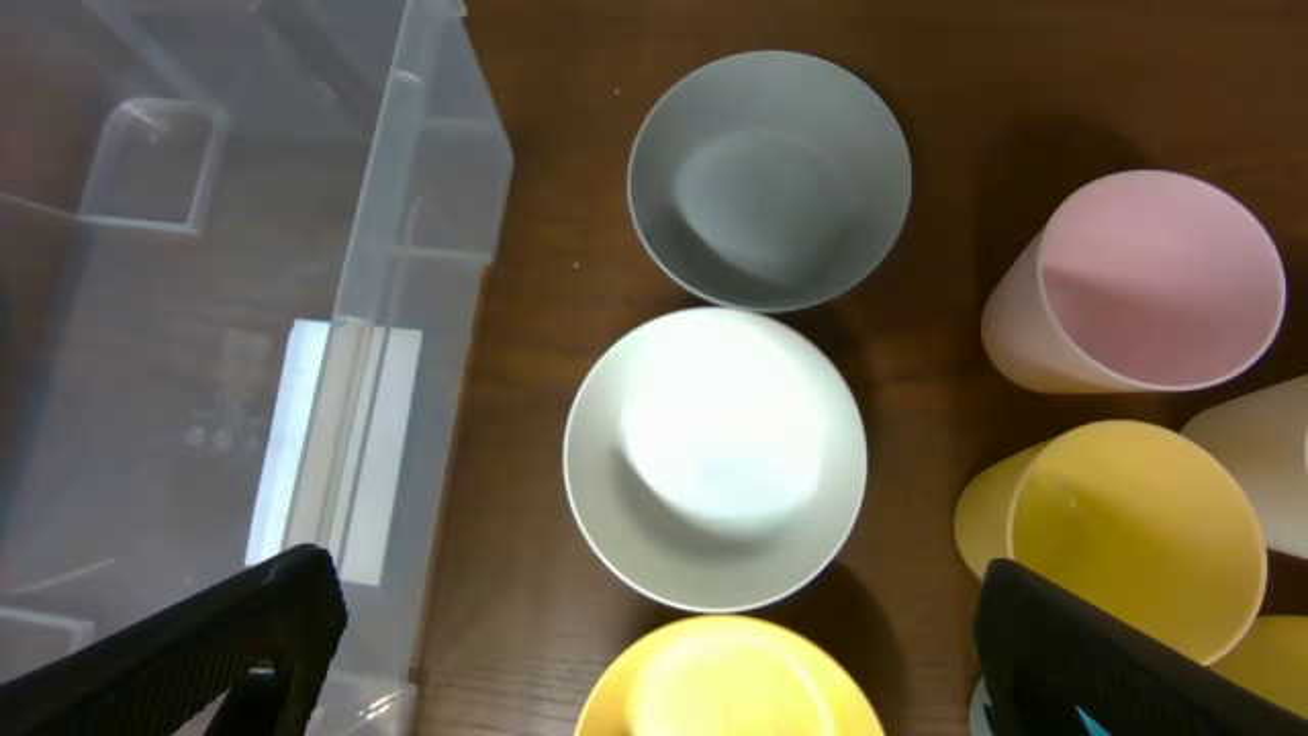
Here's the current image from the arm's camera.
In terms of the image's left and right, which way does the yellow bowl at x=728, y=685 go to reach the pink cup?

Right

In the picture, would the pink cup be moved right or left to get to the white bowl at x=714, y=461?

Left

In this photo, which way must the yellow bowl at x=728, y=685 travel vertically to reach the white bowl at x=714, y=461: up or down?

Up

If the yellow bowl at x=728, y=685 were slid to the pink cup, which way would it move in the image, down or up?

Up

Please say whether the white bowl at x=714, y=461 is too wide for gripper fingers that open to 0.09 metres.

Yes

